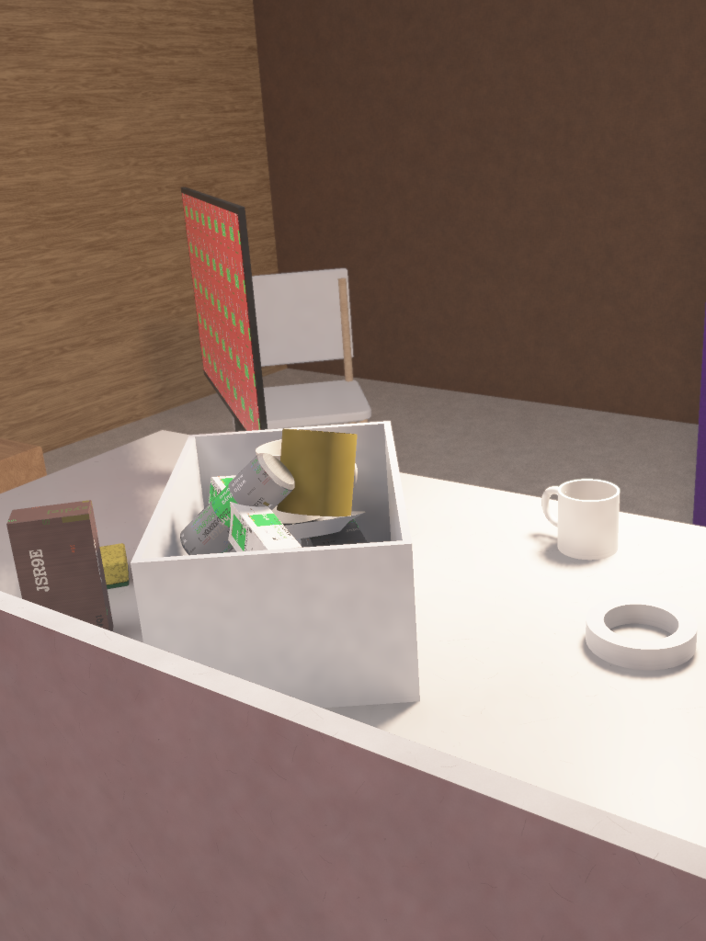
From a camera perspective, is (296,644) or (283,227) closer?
(296,644)

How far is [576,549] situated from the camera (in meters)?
1.206

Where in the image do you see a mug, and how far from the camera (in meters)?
(586, 519), 1.187 meters

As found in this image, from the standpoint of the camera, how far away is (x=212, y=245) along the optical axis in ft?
4.534

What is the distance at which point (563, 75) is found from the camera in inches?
157.06

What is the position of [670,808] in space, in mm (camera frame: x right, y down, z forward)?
(257, 273, 776)

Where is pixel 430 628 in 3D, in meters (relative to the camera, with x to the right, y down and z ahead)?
(0.087, 0.176, 1.073)

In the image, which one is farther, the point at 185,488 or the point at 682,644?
the point at 185,488

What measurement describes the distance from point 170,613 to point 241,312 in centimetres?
48.1

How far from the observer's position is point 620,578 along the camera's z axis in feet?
3.782

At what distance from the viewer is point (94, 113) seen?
425.3 cm

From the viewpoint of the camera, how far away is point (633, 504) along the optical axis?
3.339 m

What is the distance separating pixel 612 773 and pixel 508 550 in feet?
1.482

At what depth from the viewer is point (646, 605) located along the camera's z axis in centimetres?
104.0

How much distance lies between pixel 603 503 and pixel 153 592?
0.575m

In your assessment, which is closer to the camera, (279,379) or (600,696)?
(600,696)

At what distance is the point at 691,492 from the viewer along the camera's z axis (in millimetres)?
3412

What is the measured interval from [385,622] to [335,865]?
32.9 cm
